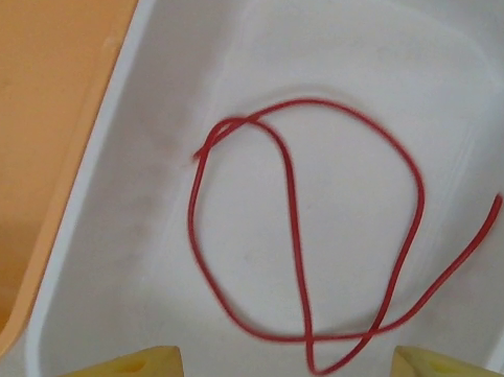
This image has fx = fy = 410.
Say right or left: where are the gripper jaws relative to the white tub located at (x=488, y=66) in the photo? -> Left.
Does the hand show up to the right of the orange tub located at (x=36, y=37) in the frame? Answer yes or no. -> Yes.
